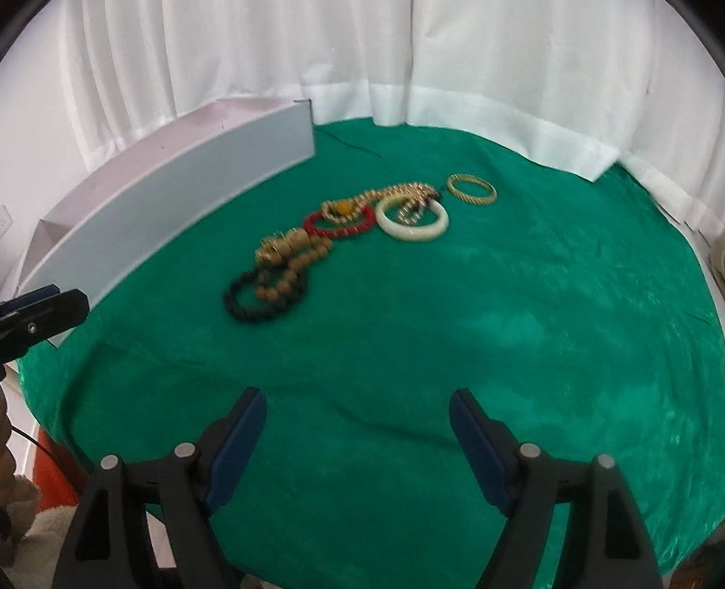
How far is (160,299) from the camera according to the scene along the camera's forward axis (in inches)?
9.67

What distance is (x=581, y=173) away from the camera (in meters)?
0.413

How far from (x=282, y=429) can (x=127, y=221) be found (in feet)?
0.960

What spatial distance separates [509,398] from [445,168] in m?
0.338

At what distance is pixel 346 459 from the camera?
6.12 inches

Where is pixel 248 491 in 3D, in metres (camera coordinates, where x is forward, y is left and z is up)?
(0.140, 0.072, -0.123)

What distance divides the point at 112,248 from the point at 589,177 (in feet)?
2.582

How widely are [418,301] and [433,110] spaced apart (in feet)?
1.516

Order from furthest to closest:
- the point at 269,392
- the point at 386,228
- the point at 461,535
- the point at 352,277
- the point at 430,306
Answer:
the point at 386,228 > the point at 352,277 > the point at 430,306 > the point at 269,392 > the point at 461,535

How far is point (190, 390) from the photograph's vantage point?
179 mm

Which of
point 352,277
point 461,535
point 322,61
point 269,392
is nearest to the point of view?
point 461,535

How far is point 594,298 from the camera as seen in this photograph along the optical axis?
0.752ft

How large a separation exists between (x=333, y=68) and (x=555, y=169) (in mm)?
480

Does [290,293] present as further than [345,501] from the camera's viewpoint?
Yes

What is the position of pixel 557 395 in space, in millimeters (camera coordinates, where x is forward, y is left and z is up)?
(173, -150, -74)

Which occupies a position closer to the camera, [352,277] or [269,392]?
[269,392]

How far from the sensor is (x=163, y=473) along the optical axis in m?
0.053

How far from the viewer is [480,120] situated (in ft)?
1.553

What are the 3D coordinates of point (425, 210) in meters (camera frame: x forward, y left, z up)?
(0.314, -0.072, 0.096)

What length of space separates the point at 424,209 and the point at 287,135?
0.232 metres

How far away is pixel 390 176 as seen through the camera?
14.68 inches

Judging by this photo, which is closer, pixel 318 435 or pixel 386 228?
pixel 318 435

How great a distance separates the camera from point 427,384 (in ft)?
0.613
